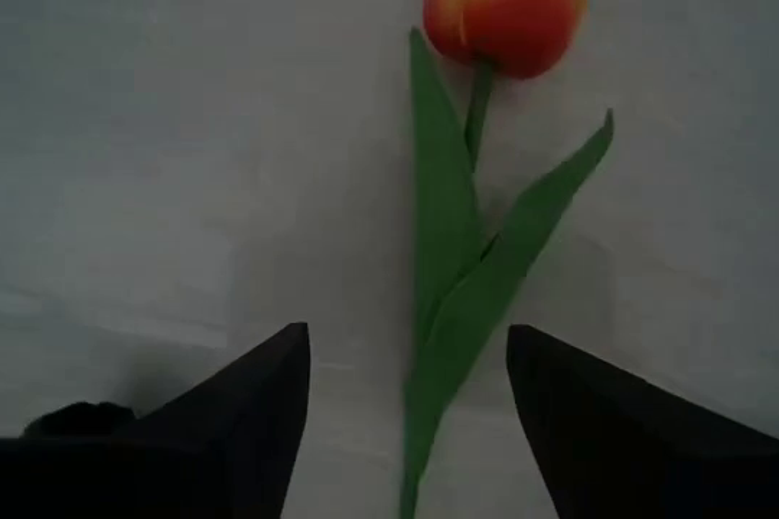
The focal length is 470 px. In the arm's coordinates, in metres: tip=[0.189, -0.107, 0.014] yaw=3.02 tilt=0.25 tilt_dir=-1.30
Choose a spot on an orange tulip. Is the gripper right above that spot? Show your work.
Orange tulip: pixel (502, 29)
Going straight down, the gripper lands at: (414, 321)
Offset right in the image ~ 0.019 m
Offset up in the image ~ 0.069 m
Image right, in the arm's axes = (cos(yaw), sin(yaw)) = (cos(3.02), sin(3.02)) = (-0.993, 0.121)
Image up, in the arm's axes = (-sin(yaw), cos(yaw)) = (-0.121, -0.993)
Move = offset right * image right + offset up * image up = 0.019 * (-0.993, 0.121) + 0.069 * (-0.121, -0.993) = (-0.027, -0.066) m
New position = tip + move = (0.189, -0.107) + (-0.027, -0.066) = (0.162, -0.173) m
Distance to move = sqrt((-0.027)**2 + (-0.066)**2) = 0.071 m
Lined up (within 0.02 m)? 0.071 >= 0.02, so no
